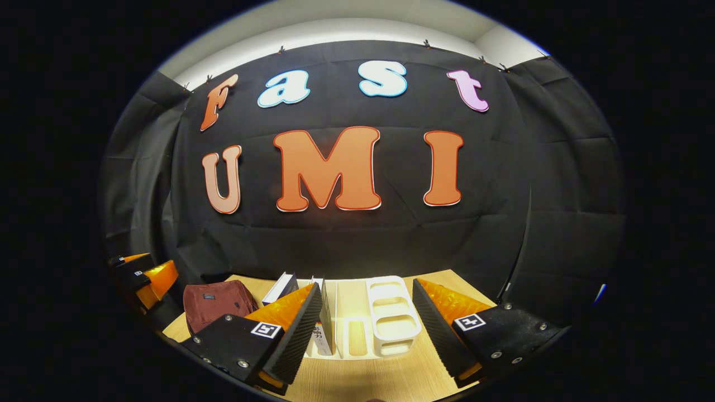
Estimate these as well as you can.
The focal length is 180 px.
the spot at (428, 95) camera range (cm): 52.4
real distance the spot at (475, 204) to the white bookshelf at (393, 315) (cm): 57.2
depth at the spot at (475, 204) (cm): 62.3
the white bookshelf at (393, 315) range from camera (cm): 33.7
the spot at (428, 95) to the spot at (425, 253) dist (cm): 71.7
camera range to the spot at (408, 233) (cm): 63.8
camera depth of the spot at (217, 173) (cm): 56.3
